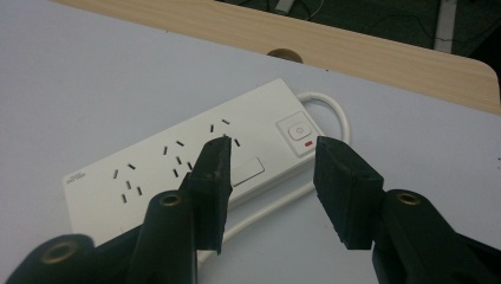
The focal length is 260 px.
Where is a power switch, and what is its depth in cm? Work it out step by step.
Location: (299, 133)
Opposite edges: (289, 116), (311, 151)
Apparent size = √((311 − 289)² + (151 − 116)²) = 41 px
True size ≈ 3.7 cm
Distance = focal length × true size / apparent size = 260 × 3.7 / 41 = 23.5 cm
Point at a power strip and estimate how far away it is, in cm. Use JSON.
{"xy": [272, 128], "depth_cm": 22.4}
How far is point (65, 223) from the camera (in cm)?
21.9
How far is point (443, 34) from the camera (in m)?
1.108
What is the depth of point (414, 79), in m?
0.299
